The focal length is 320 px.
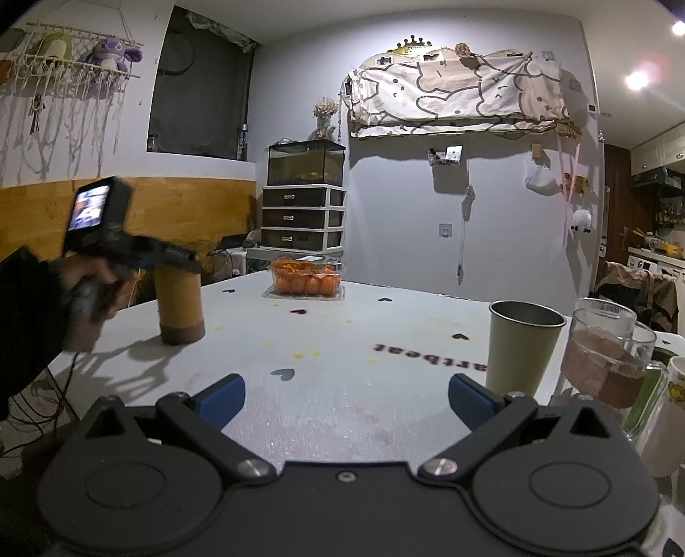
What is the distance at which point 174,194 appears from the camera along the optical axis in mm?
1182

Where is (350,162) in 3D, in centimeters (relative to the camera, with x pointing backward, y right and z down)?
(-138.3, 0.3, -62.3)

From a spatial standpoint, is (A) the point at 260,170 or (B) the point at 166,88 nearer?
(B) the point at 166,88

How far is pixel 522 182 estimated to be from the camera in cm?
107.4

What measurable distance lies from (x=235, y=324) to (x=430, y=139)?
3.678 feet

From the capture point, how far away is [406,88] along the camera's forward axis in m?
1.156

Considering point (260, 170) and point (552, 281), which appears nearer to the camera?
point (552, 281)

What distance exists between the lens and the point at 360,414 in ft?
0.962

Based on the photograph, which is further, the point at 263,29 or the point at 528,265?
the point at 263,29

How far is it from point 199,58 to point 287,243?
3.681ft

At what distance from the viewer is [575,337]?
186 mm

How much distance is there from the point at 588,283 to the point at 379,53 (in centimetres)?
138.2

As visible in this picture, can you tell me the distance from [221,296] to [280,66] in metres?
1.496

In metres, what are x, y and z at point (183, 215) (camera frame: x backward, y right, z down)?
(-1.252, -0.740, -0.366)

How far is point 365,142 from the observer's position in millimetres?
1327

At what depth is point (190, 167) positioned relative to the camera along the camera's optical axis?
1235mm

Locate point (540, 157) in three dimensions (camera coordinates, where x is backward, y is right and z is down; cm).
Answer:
(-100.6, 75.5, -55.3)

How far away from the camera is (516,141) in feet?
3.413

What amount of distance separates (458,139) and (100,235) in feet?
4.211

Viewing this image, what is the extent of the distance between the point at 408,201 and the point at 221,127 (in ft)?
3.468

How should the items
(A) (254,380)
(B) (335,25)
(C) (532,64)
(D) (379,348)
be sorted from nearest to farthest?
1. (A) (254,380)
2. (D) (379,348)
3. (C) (532,64)
4. (B) (335,25)

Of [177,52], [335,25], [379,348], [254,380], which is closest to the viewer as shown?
[254,380]

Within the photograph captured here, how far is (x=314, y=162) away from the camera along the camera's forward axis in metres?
1.268
